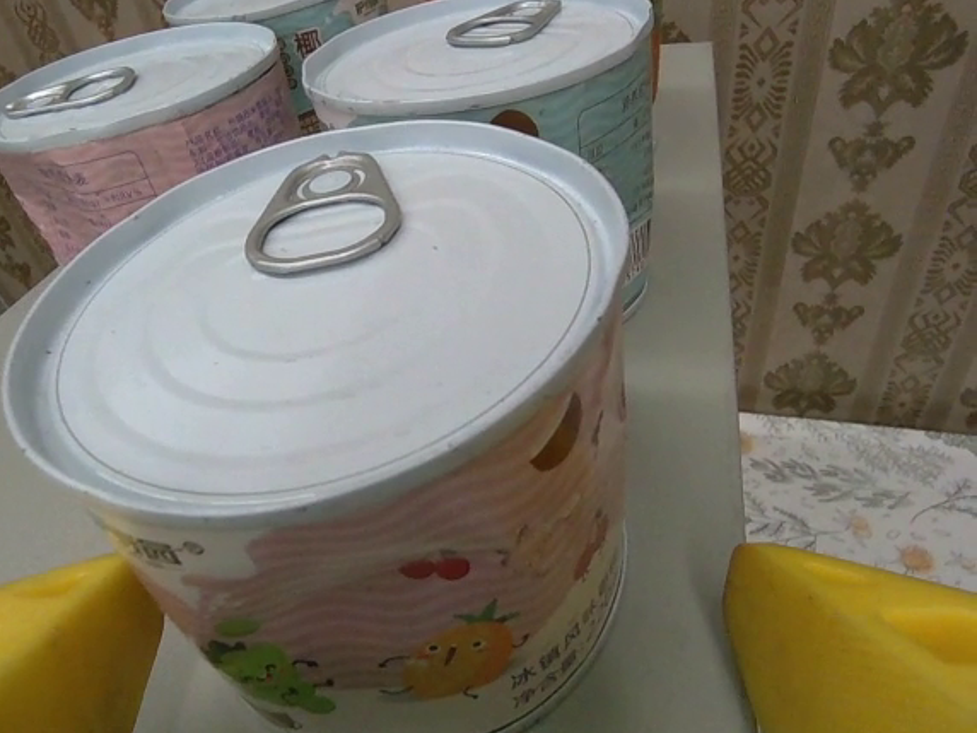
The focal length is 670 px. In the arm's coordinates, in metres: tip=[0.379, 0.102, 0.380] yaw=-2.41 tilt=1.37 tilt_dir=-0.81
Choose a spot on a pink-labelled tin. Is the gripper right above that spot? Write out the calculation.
Pink-labelled tin: at (325, 383)
Where the gripper would land: (443, 581)
Gap right in the picture: about -0.005 m
Gap up in the picture: about -0.005 m (measured in the arm's xy plane; from this camera angle, the point appears above the landing spot)
Picture right, in the arm's axes = (cos(yaw), sin(yaw)) = (cos(-2.41), sin(-2.41)) = (-0.744, -0.668)
Picture up, in the arm's axes = (-sin(yaw), cos(yaw)) = (0.668, -0.744)
Move = gap right * picture right + gap up * picture up = -0.005 * (-0.744, -0.668) + (-0.005) * (0.668, -0.744) = (0.000, 0.007) m
Goal = tip + move = (0.379, 0.102) + (0.000, 0.007) = (0.379, 0.109) m
Length of the move = sqrt(0.000^2 + 0.007^2) = 0.007 m
Lined up (within 0.02 m)? 0.007 < 0.02, so yes
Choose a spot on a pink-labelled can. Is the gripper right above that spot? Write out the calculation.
Pink-labelled can: at (120, 122)
Where the gripper would land: (443, 581)
Gap right in the picture: about -0.060 m
Gap up in the picture: about 0.082 m
Picture right, in the arm's axes = (cos(yaw), sin(yaw)) = (cos(-2.41), sin(-2.41)) = (-0.744, -0.668)
Picture up, in the arm's axes = (-sin(yaw), cos(yaw)) = (0.668, -0.744)
Move = gap right * picture right + gap up * picture up = -0.060 * (-0.744, -0.668) + 0.082 * (0.668, -0.744) = (0.099, -0.021) m
Goal = tip + move = (0.379, 0.102) + (0.099, -0.021) = (0.478, 0.081) m
Length of the move = sqrt(0.099^2 + (-0.021)^2) = 0.101 m
Lined up (within 0.02 m)? 0.101 >= 0.02, so no
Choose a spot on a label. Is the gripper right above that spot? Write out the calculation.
Label: at (76, 190)
Where the gripper would land: (443, 581)
Gap right in the picture: about -0.075 m
Gap up in the picture: about 0.081 m
Picture right, in the arm's axes = (cos(yaw), sin(yaw)) = (cos(-2.41), sin(-2.41)) = (-0.744, -0.668)
Picture up, in the arm's axes = (-sin(yaw), cos(yaw)) = (0.668, -0.744)
Move = gap right * picture right + gap up * picture up = -0.075 * (-0.744, -0.668) + 0.081 * (0.668, -0.744) = (0.110, -0.010) m
Goal = tip + move = (0.379, 0.102) + (0.110, -0.010) = (0.489, 0.092) m
Length of the move = sqrt(0.110^2 + (-0.010)^2) = 0.110 m
Lined up (within 0.02 m)? 0.110 >= 0.02, so no
